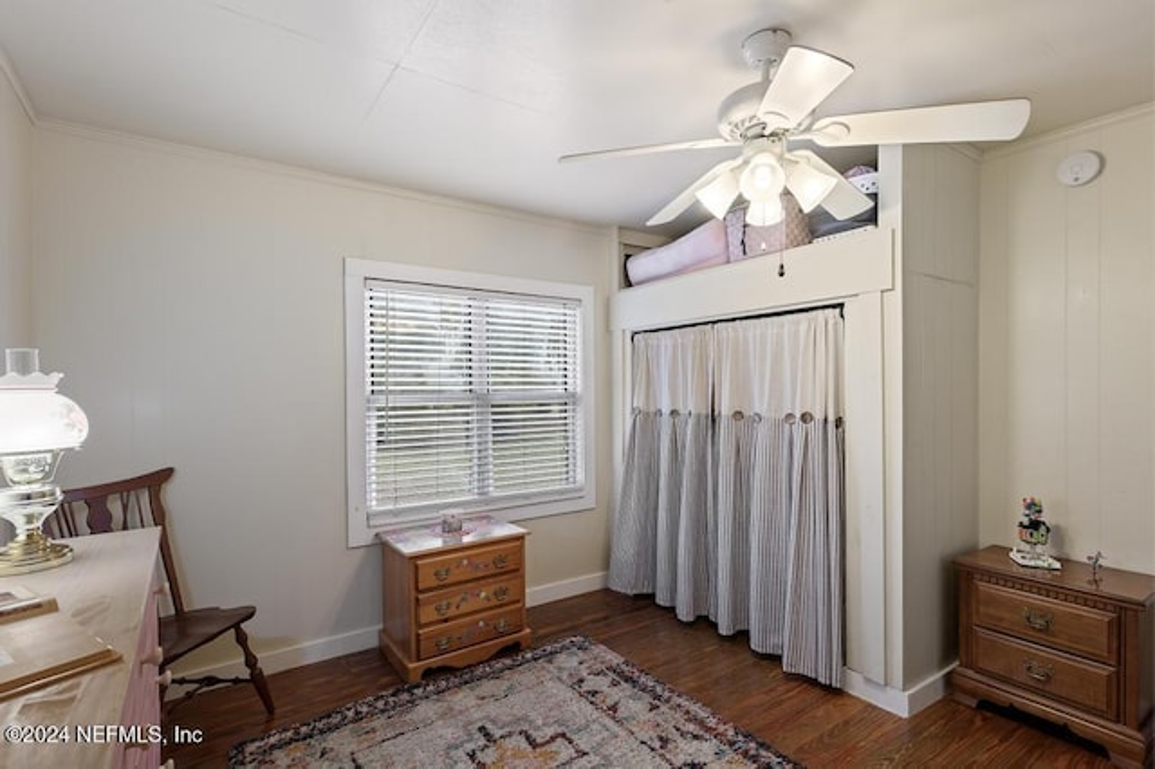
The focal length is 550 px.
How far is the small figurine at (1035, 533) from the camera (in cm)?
231.4
